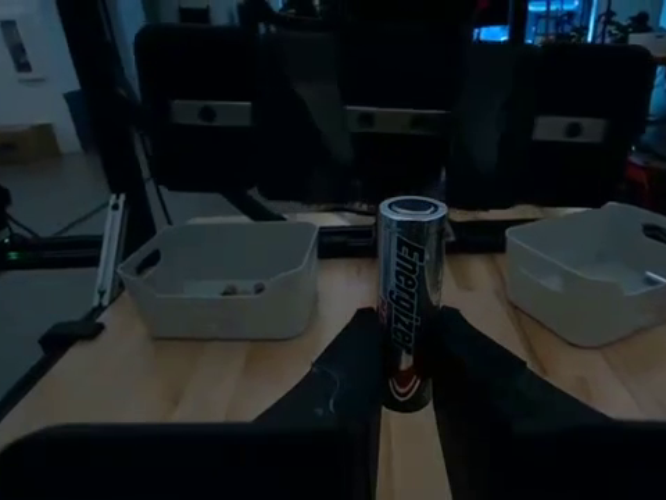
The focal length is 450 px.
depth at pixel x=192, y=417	15.3 inches.
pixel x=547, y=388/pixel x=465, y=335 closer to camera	Pixel x=547, y=388.
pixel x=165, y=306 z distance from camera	18.4 inches.
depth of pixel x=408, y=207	3.7 inches.
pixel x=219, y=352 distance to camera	18.4 inches.
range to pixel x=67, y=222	121.9 inches.
